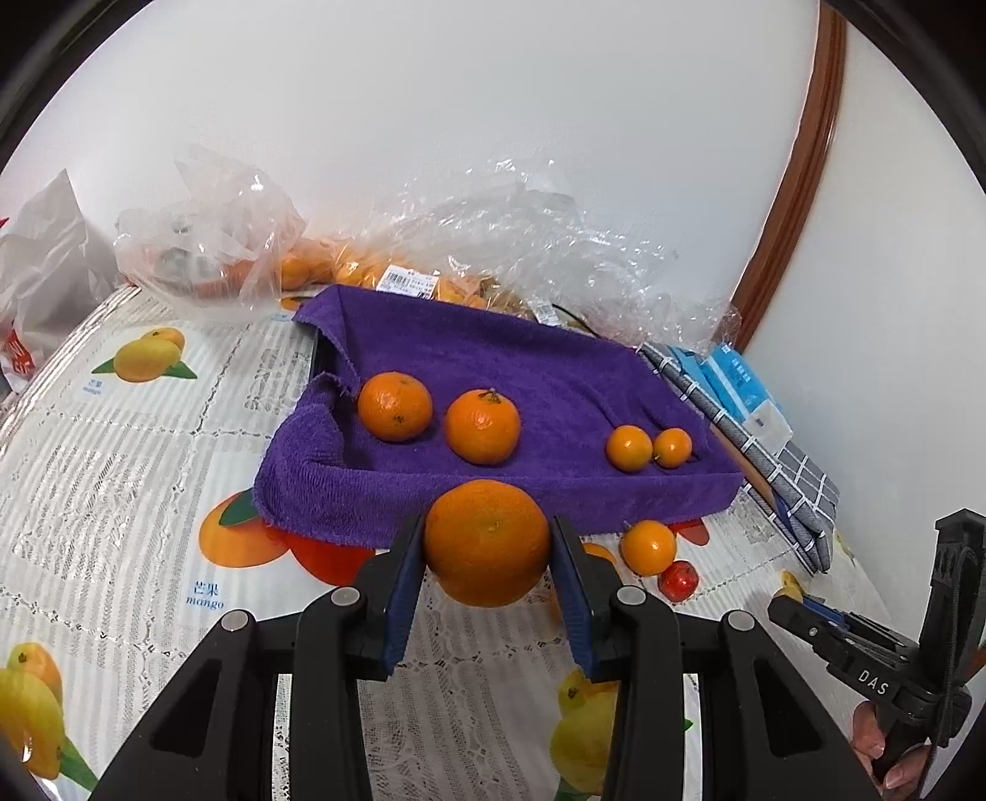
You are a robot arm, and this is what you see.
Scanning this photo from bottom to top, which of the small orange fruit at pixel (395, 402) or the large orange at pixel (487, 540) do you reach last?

The small orange fruit.

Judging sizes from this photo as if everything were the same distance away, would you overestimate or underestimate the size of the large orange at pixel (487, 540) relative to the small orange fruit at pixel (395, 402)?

Overestimate.

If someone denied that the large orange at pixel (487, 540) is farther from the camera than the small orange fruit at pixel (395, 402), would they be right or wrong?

Right.

